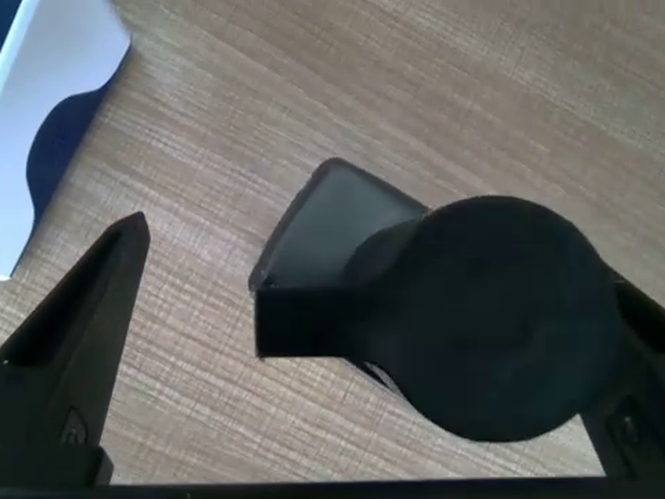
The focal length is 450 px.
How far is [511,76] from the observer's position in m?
0.21

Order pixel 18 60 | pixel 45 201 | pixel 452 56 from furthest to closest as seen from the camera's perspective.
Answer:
pixel 452 56 → pixel 45 201 → pixel 18 60

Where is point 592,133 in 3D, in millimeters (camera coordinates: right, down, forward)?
(117, -53, 215)

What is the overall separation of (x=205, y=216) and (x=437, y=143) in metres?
0.10

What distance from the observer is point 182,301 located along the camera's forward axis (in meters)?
0.18

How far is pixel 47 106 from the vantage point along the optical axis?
0.445 feet

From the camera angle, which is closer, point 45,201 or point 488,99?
point 45,201

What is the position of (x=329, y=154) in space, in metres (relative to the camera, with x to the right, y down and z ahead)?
(-0.002, -0.040, 0.192)

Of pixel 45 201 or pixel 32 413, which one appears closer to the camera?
pixel 32 413

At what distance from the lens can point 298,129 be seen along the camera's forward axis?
0.624ft

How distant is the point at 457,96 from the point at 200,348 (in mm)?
155

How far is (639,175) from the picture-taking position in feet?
0.71

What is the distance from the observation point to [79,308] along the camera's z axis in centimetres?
8.4

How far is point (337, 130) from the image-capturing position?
19.3 cm

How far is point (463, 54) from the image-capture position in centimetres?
20.6

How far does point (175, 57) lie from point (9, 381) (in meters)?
0.16

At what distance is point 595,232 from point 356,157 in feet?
0.37

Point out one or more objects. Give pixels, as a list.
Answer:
- round black cap (498,318)
